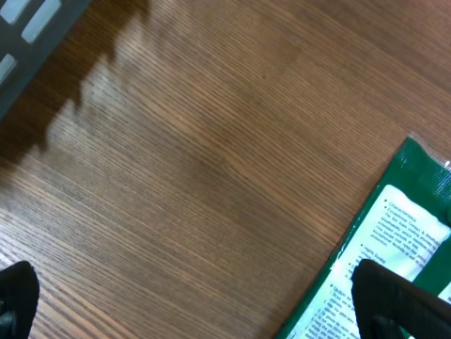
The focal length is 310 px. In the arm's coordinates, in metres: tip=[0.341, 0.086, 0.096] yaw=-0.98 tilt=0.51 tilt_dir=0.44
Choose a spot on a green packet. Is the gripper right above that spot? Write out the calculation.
Green packet: pixel (399, 231)
Going straight down, the gripper lands at: (182, 228)
Error right in the picture ≈ 0.144 m
Error up in the picture ≈ 0.000 m
Picture right, in the arm's axes = (cos(yaw), sin(yaw)) = (cos(-0.98), sin(-0.98)) = (0.557, -0.830)
Picture up, in the arm's axes = (-sin(yaw), cos(yaw)) = (0.830, 0.557)
Move = error right × picture right + error up × picture up = 0.144 × (0.557, -0.830) + 0.000 × (0.830, 0.557) = (0.080, -0.120) m
New position = tip + move = (0.341, 0.086) + (0.080, -0.120) = (0.421, -0.034) m
Length of the move = √(0.080² + (-0.120)²) = 0.144 m
Lined up (within 0.02 m)? 0.144 ≥ 0.02, so no
